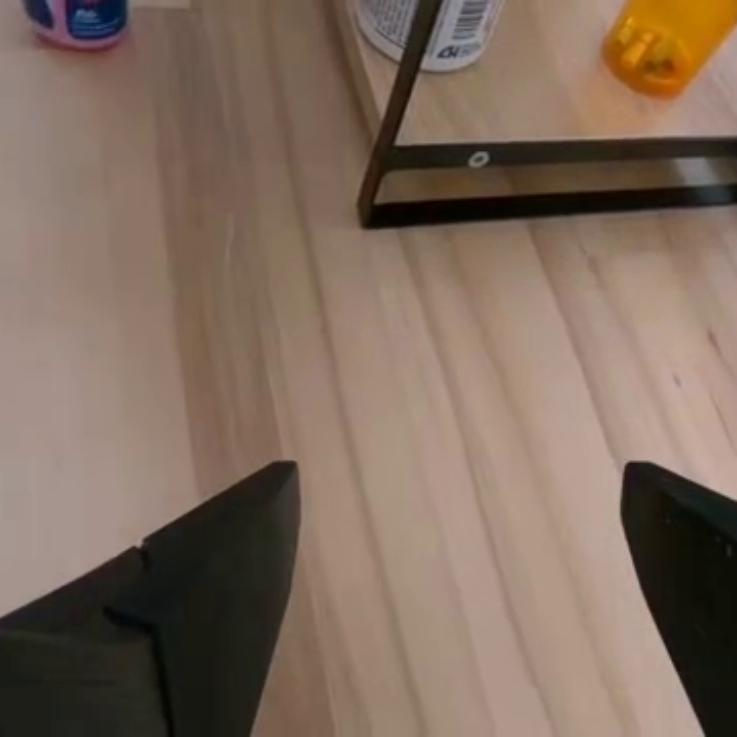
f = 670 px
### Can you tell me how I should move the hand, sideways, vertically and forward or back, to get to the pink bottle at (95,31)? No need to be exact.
I'd say 13 centimetres left, 9 centimetres up and 19 centimetres forward.

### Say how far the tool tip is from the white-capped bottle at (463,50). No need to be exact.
Distance is 19 centimetres.

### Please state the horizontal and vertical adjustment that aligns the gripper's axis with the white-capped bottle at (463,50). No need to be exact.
The in-plane displacement from the gripper axis to the white-capped bottle at (463,50) amounts to 1 centimetre right and 8 centimetres up.

